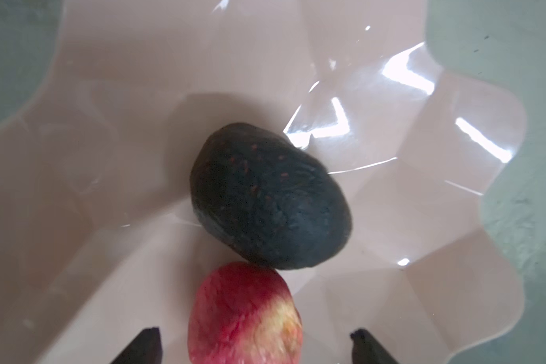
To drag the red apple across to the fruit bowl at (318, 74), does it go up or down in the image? up
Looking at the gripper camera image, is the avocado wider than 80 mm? no
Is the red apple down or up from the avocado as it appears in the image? down
